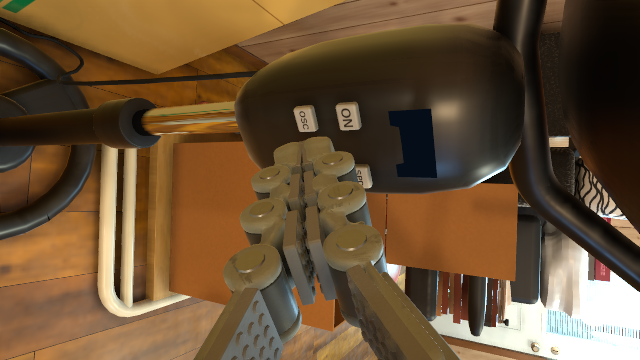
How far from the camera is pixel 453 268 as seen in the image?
2.681 ft

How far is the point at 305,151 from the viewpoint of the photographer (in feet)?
0.486

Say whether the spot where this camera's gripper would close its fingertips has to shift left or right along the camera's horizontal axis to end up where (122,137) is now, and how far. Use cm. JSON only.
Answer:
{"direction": "left", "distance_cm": 19.1}

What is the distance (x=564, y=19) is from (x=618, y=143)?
0.079 m

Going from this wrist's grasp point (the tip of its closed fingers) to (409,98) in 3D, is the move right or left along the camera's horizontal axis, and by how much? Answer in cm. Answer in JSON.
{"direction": "right", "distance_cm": 5.0}

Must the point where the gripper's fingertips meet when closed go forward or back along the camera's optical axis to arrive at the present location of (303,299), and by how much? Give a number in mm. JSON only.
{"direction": "back", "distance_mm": 44}

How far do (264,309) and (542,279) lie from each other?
58.92 inches

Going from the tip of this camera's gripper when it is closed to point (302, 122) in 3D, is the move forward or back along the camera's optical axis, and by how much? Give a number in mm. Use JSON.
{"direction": "forward", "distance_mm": 64}

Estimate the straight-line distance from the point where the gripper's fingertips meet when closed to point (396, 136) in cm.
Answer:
7.1

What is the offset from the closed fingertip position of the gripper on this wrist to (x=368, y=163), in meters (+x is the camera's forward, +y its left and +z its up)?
(0.065, -0.033, 0.010)

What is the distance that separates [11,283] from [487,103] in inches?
29.71

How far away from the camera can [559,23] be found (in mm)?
781

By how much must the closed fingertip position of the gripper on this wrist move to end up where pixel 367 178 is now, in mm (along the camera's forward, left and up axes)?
(67, -32, 1)

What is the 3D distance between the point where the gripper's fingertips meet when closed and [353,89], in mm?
74

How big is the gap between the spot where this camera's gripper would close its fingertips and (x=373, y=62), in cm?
8.7

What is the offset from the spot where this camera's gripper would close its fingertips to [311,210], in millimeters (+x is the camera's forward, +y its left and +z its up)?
(-40, -2, -9)

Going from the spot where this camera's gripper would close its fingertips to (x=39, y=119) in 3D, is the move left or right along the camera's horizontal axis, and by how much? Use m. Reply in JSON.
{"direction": "left", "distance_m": 0.333}

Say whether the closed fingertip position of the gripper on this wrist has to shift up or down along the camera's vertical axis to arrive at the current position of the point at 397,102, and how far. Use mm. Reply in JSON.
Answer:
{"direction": "up", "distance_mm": 40}

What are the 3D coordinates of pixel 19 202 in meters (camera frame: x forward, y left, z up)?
(0.613, 0.498, -0.037)

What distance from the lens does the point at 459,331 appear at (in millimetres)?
3309
